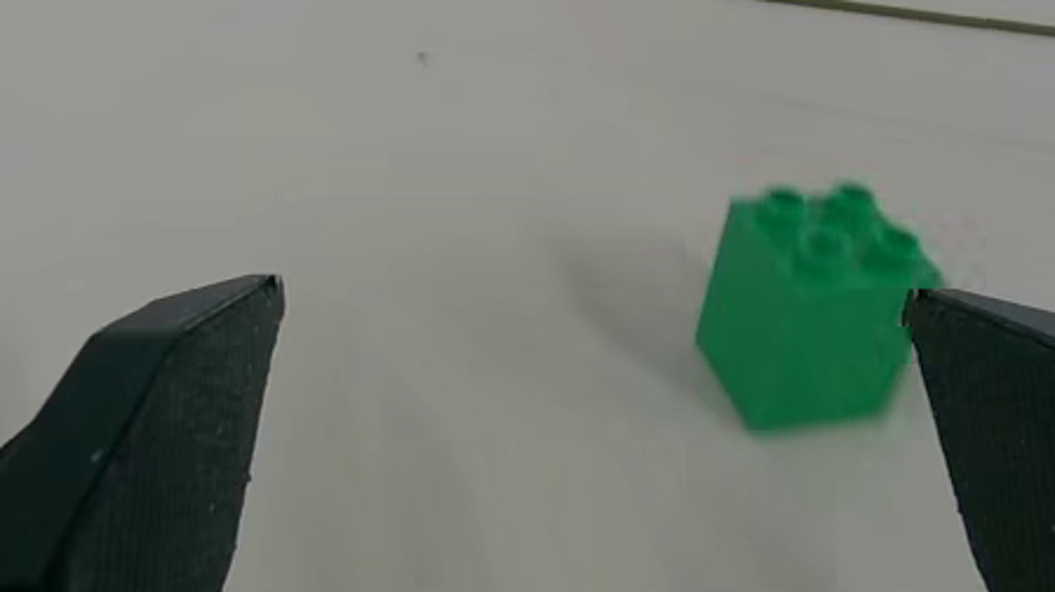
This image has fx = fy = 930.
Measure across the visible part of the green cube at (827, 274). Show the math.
Actual span ≈ 5.2 cm
Edges: (783, 430), (853, 184)
Span in pixels = √((853 − 783)² + (430 − 184)²) = 256 px
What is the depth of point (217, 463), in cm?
8.1
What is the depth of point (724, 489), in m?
0.169
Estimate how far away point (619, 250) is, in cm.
22.9
